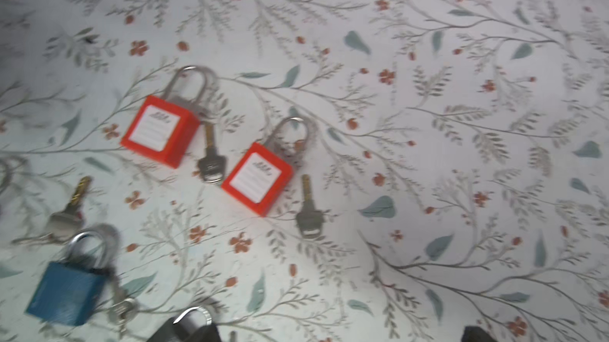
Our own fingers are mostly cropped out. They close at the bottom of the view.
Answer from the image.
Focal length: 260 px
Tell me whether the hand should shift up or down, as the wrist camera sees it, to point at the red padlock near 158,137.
up
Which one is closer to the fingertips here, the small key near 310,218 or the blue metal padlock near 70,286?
small key
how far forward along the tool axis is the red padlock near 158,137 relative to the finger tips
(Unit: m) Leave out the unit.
0.143
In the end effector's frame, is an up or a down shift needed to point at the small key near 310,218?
down
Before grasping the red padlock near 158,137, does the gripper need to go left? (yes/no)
yes
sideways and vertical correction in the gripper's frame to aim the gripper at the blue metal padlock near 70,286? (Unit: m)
left: 0.193 / down: 0.052
